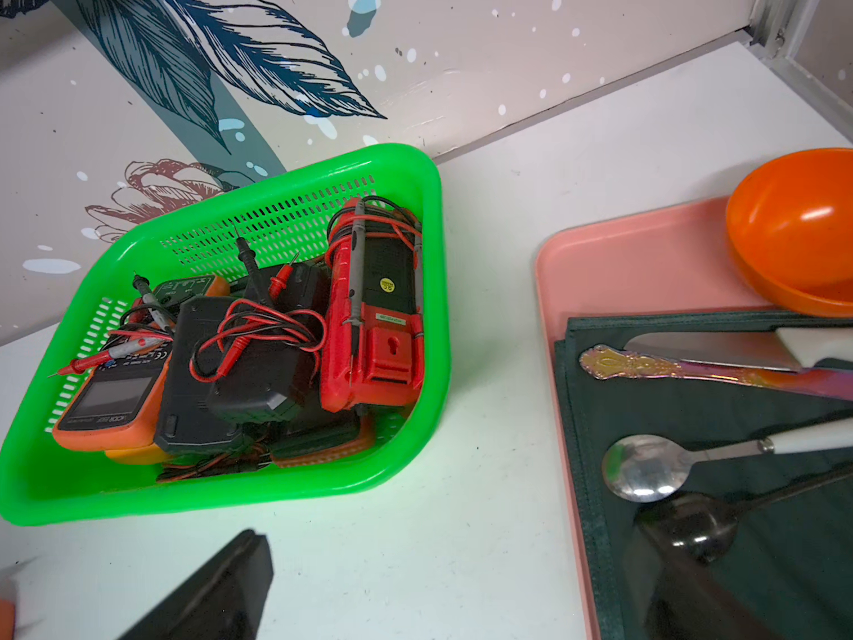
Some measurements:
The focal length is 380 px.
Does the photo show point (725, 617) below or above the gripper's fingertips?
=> below
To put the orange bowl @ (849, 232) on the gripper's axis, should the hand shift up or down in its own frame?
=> up
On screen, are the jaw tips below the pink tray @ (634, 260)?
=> yes
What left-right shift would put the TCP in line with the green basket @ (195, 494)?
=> left by 15.6 centimeters
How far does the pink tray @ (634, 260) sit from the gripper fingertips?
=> 29.3 centimeters
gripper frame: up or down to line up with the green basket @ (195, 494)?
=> down
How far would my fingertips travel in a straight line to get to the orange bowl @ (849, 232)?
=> 32.3 centimeters
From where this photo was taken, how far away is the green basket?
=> 23.4 centimeters
